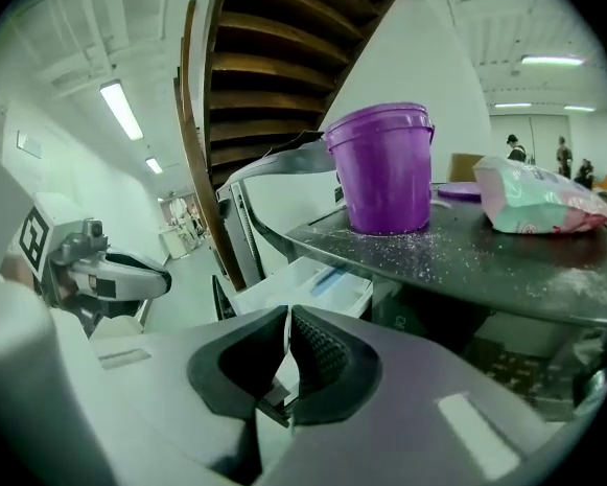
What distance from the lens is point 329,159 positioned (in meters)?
0.575

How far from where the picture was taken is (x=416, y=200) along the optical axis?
0.607 ft

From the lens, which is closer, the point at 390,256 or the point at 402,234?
the point at 390,256

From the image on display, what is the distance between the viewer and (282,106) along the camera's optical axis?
108.3cm

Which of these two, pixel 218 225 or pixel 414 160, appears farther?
pixel 218 225

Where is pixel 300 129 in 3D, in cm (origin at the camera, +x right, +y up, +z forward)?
(-1.9, 124.4, 148.5)

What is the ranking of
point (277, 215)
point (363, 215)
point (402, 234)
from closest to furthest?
point (402, 234) → point (363, 215) → point (277, 215)

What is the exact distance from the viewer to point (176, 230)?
11.060 ft

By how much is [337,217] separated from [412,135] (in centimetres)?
21.1

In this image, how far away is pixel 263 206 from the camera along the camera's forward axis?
57.8 cm

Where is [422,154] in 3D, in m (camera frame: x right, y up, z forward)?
(0.156, 0.111, 0.161)

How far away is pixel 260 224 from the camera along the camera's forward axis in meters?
0.623

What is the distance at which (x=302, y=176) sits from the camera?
0.498m

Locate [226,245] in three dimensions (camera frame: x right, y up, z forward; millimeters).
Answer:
(-769, -29, 1474)

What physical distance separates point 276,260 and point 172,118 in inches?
114.76

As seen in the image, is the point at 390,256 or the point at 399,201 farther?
the point at 399,201

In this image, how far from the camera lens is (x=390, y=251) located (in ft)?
0.565

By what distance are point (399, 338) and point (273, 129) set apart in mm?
1717

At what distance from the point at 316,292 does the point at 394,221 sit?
14.9cm

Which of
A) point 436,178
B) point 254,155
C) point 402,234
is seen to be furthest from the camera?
point 254,155

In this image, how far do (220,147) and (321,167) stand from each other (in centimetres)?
123.7

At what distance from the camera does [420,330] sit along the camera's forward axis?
13.2 centimetres

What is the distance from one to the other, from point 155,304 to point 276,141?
8.550ft
